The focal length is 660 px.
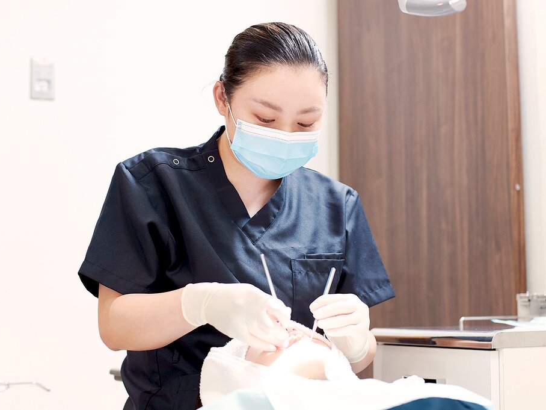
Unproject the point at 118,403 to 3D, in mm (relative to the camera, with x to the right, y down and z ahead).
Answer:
(-501, 642, 2155)

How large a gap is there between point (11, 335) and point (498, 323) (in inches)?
56.4

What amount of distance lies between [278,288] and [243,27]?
148 centimetres

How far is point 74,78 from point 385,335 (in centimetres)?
134

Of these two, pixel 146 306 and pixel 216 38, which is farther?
pixel 216 38

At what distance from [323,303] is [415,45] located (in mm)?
1491

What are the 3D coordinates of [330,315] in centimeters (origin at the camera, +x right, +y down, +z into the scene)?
(10, 19, 114)

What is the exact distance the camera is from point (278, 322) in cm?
109

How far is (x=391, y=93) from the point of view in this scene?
242 centimetres

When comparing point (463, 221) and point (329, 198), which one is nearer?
point (329, 198)

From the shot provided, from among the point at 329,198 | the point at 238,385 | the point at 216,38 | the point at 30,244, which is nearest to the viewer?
the point at 238,385

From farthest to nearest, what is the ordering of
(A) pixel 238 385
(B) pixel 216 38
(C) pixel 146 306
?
1. (B) pixel 216 38
2. (C) pixel 146 306
3. (A) pixel 238 385

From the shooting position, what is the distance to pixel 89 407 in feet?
6.92

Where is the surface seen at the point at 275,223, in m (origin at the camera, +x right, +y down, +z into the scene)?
(0.00, 0.04, 1.40)

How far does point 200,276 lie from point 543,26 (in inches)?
58.9

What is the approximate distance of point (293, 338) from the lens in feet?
3.61

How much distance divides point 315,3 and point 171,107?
77 centimetres

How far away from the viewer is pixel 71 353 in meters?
2.11

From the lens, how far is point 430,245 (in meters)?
2.25

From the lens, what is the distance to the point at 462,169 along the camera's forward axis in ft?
7.16

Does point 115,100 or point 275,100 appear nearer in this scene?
point 275,100

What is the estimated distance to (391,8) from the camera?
96.7 inches

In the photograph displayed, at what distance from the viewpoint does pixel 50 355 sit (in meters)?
2.08
